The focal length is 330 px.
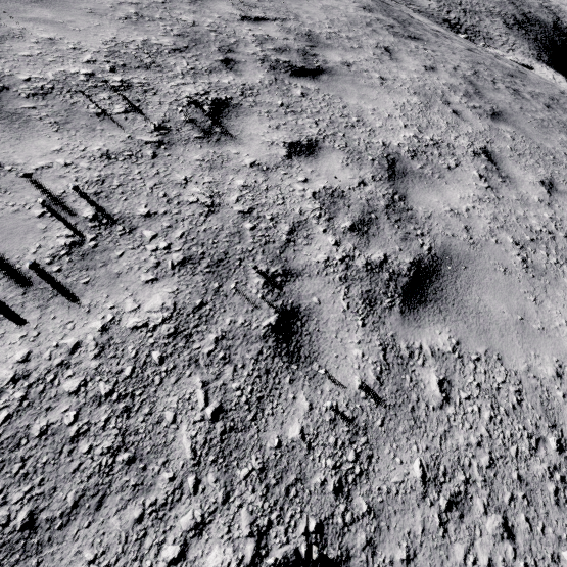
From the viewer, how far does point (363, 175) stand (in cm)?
359

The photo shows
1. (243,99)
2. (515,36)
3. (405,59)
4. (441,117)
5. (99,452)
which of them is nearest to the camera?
(99,452)

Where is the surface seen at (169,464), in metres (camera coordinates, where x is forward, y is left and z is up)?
(1.55, 0.53, -0.83)

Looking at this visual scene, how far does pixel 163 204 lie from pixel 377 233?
1873 millimetres

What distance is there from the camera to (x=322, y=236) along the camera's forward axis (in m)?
2.78

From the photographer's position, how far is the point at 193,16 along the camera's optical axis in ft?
16.6

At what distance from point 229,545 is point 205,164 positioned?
2.69 m

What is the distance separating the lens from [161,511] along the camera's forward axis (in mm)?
1449

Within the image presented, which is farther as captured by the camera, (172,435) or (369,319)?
(369,319)

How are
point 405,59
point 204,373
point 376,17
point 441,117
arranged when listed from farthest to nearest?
1. point 376,17
2. point 405,59
3. point 441,117
4. point 204,373

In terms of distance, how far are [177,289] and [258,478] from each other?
116cm

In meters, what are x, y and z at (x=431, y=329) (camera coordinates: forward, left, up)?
(2.49, -1.13, -0.35)

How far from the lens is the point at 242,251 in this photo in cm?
243

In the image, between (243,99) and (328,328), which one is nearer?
(328,328)

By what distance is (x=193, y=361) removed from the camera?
1.85m

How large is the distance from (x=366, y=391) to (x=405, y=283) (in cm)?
108

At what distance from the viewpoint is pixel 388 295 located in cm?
258

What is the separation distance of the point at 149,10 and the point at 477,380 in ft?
20.5

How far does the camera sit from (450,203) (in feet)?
12.2

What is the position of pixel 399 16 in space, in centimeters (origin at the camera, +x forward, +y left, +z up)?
(1137, -420, 962)

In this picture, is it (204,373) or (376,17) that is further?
(376,17)

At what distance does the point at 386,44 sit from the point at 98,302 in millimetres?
8770

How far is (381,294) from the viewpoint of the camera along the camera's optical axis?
101 inches
